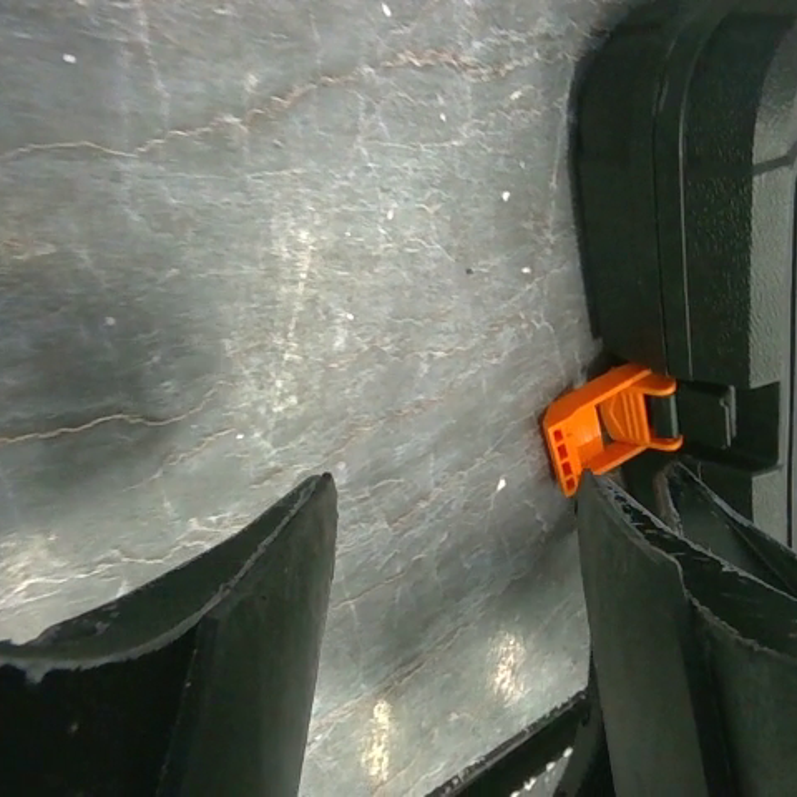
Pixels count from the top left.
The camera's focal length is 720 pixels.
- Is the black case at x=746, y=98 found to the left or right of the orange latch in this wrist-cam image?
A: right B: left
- A
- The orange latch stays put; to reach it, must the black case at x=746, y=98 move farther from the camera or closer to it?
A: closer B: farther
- B
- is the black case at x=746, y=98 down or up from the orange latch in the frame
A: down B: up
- B
